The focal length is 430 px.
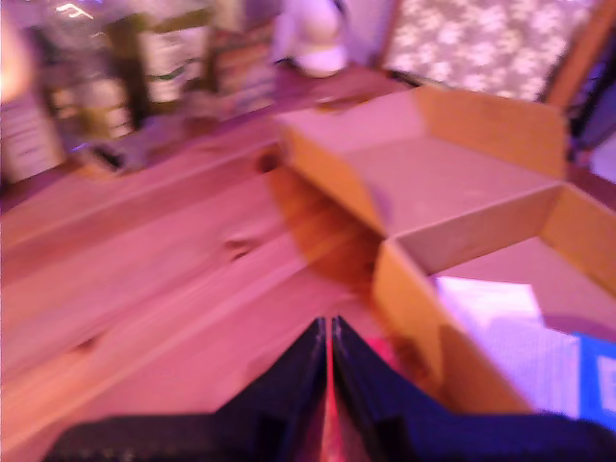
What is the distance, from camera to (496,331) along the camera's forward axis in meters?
0.350

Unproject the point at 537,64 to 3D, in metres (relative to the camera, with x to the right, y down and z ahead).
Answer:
(0.286, -0.215, 0.550)

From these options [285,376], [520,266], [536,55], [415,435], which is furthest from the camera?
[536,55]

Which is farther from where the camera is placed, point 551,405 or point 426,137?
point 426,137

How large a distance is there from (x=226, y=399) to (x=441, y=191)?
0.253m

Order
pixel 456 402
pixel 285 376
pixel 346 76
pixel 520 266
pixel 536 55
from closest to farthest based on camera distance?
1. pixel 285 376
2. pixel 456 402
3. pixel 520 266
4. pixel 536 55
5. pixel 346 76

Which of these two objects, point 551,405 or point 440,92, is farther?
point 440,92

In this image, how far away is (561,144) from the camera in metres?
0.390

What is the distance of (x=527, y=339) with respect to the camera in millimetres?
346

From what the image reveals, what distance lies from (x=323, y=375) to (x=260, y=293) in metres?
0.267

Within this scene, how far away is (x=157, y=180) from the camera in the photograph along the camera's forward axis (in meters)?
0.482

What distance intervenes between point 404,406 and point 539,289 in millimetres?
360

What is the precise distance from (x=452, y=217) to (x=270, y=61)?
33.1 centimetres

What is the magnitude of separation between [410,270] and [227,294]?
0.155m

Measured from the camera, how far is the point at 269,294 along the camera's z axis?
37.1 centimetres

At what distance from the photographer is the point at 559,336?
0.350 m

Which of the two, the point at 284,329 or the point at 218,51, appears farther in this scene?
the point at 218,51

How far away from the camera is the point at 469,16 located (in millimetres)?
585

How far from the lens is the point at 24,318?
0.341 meters

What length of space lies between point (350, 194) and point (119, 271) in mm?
212

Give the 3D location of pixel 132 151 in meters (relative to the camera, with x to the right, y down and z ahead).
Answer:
(-0.195, -0.091, 0.476)

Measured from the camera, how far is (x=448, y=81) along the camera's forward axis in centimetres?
64.7

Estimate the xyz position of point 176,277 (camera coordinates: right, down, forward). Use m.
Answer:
(-0.117, 0.038, 0.380)
